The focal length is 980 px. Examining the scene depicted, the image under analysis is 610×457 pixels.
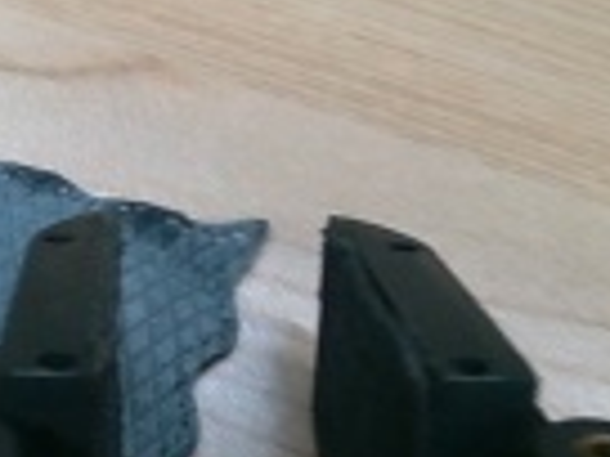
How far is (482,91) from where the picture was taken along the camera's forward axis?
0.450 feet

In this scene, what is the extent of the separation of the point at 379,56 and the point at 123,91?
3.5 cm

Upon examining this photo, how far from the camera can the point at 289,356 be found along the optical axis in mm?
108

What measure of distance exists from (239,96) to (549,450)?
0.072m

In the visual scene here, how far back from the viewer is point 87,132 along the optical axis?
12.5 centimetres

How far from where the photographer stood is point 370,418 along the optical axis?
0.273 ft

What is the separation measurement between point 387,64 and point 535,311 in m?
0.039

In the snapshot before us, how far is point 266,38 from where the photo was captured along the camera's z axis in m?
0.136

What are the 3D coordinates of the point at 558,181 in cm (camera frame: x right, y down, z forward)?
(3.2, -0.6, 13.2)

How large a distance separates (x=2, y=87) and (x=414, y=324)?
0.072 meters

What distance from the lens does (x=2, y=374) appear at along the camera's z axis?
2.63 inches

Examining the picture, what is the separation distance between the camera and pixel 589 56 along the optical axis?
0.469 ft

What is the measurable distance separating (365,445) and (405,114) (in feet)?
0.198

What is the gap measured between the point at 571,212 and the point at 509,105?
17 millimetres

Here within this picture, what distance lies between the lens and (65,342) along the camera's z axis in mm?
72

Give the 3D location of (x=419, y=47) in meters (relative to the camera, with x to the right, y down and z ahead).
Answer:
(0.015, -0.025, 0.139)

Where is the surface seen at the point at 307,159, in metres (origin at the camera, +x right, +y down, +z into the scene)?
(0.000, -0.009, 0.128)

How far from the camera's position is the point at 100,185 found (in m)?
0.121
